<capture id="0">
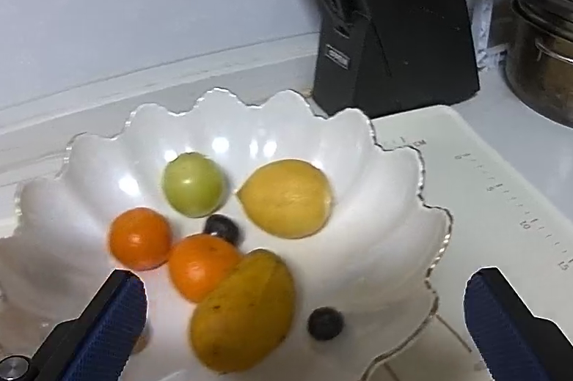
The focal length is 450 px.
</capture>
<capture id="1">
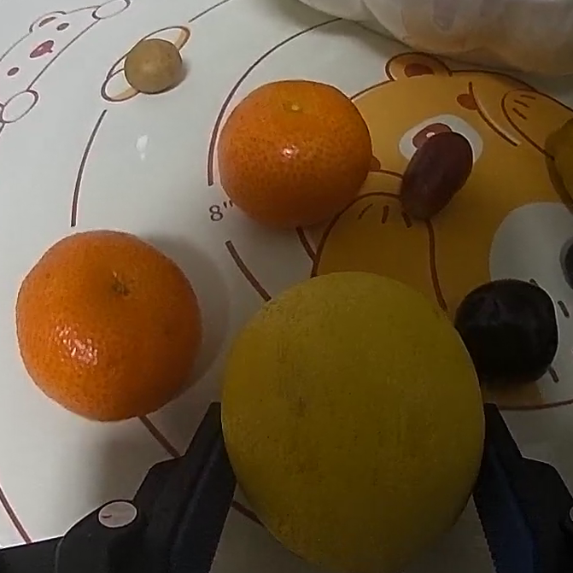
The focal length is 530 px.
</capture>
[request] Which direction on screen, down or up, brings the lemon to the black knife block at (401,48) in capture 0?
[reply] up
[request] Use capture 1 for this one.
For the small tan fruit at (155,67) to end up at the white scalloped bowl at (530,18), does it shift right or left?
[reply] right
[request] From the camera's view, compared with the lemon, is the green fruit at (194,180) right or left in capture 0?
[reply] left
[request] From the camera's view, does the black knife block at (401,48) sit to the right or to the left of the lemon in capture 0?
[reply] right
